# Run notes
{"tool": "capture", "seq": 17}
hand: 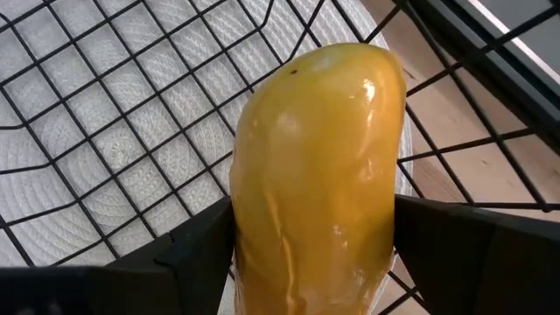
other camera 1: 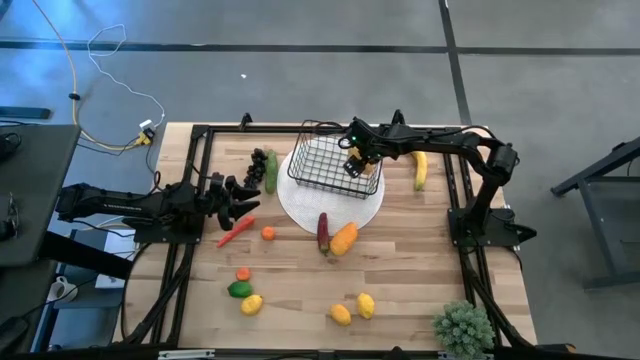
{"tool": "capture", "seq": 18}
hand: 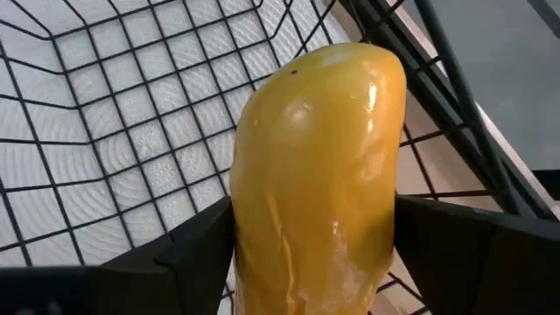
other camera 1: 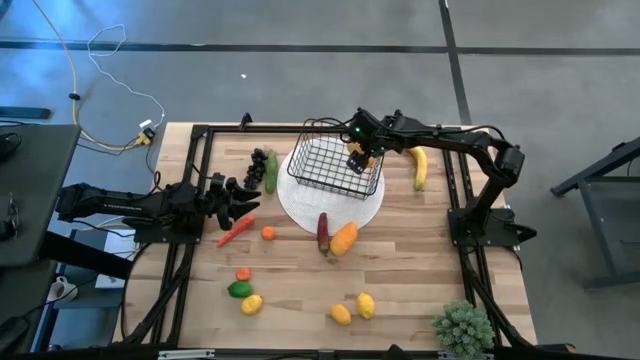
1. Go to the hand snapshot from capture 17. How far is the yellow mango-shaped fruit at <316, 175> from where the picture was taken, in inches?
3.0
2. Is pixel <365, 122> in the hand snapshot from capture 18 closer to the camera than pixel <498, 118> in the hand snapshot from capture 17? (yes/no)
yes
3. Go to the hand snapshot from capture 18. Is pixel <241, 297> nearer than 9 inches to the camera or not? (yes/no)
yes
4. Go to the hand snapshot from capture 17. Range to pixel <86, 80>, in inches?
7.2
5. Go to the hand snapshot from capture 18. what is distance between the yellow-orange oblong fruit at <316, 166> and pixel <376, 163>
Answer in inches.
0.7
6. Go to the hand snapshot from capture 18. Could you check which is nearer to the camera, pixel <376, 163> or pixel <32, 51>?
pixel <376, 163>
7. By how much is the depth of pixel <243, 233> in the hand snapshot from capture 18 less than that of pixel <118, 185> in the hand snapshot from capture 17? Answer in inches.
3.8
